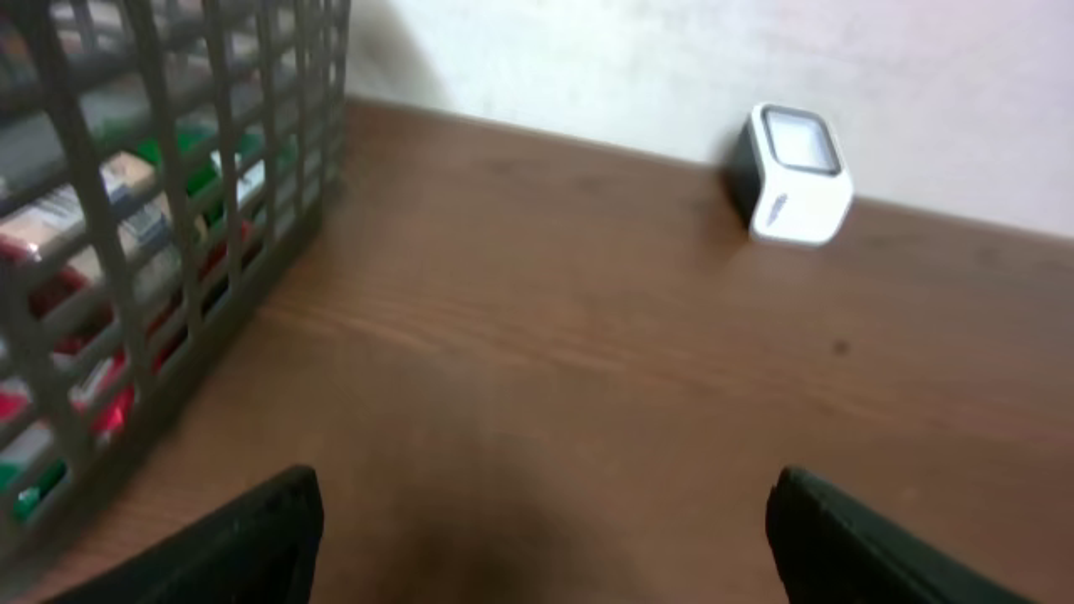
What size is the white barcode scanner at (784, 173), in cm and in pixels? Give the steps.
Physical size ≈ 12.3 cm
Edge pixels: (729, 167), (852, 182)
Size in the image = √((852 − 729)² + (182 − 167)²) = 124 px
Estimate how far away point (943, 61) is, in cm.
53.3
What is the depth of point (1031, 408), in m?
0.394
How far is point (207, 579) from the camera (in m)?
0.067
